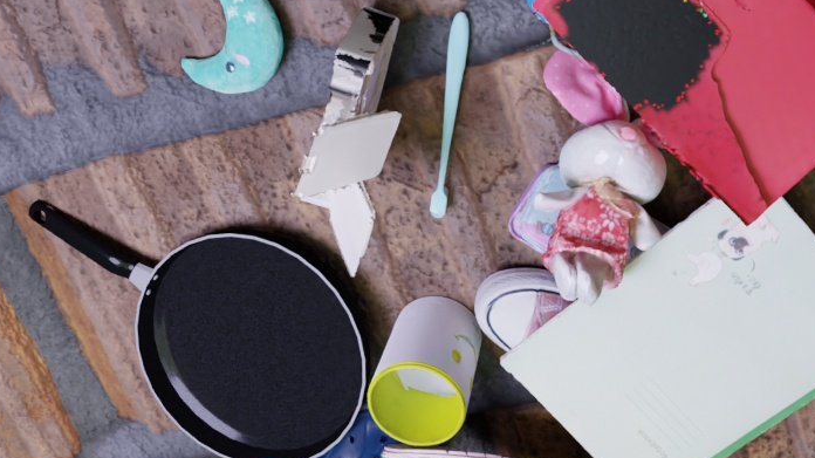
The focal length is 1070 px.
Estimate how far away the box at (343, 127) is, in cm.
80.1
